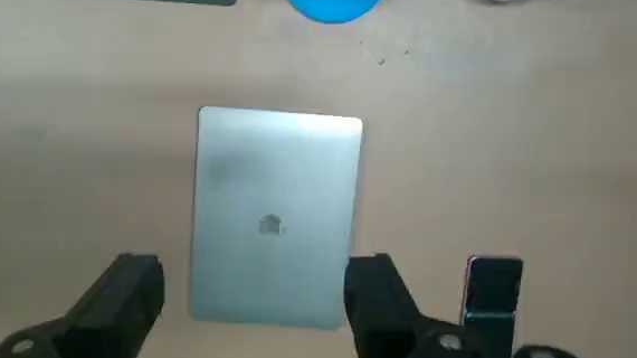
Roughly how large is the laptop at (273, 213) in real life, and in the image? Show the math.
Actual size ≈ 30.1 cm
Edges: (266, 324), (281, 112)
Size in pixels = √((281 − 266)² + (324 − 112)²) = 213 px
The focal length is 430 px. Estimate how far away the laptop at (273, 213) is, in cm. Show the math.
Depth = focal length × actual size ÷ size in pixels = 430 × 30.1 ÷ 213 = 60.8 cm
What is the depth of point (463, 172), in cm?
57.6
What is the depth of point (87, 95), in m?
0.564
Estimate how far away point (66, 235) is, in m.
0.591
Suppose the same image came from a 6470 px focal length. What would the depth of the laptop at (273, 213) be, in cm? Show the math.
Depth = focal length × actual size ÷ size in pixels = 6470 × 30.1 ÷ 213 = 914.3 cm
